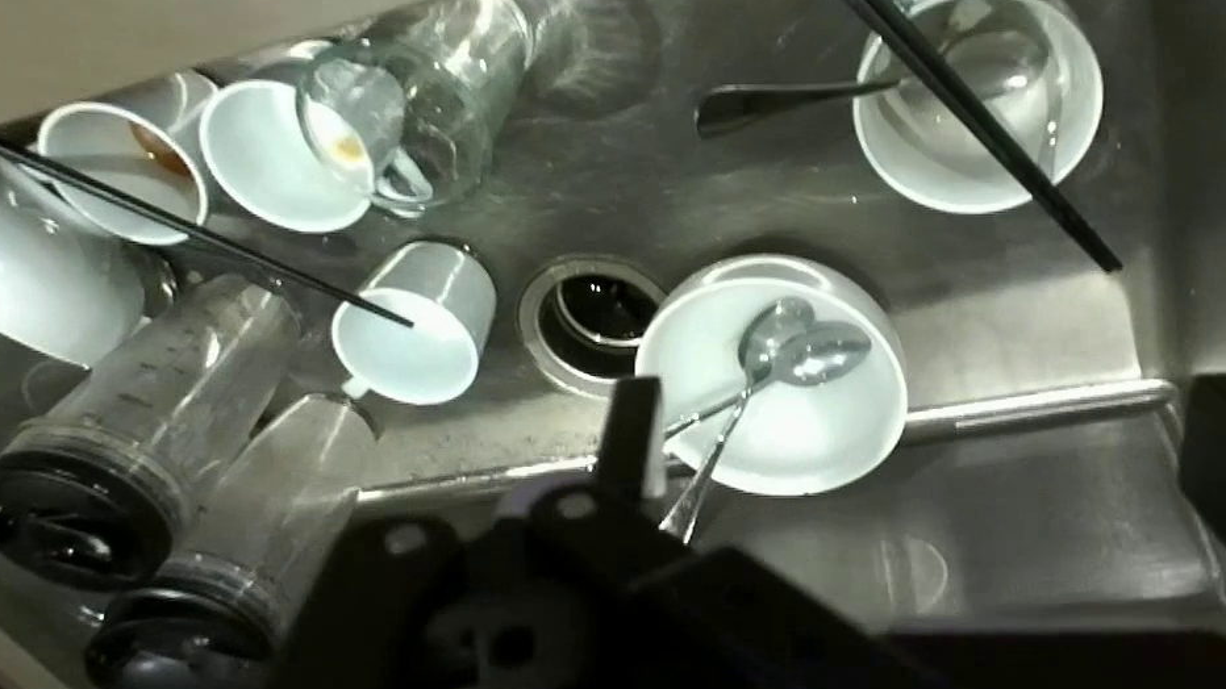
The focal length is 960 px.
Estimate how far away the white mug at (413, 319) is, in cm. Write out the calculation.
Real size ~ 9.7 cm
Edges: (404, 403), (422, 242)
Size in pixels = sqrt((422 - 404)**2 + (403 - 242)**2) = 162 px
Distance = focal length * real size / size in pixels = 960 * 9.7 / 162 = 57.5 cm
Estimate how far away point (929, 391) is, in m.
0.623
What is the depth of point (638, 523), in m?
0.113
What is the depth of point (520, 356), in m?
0.654
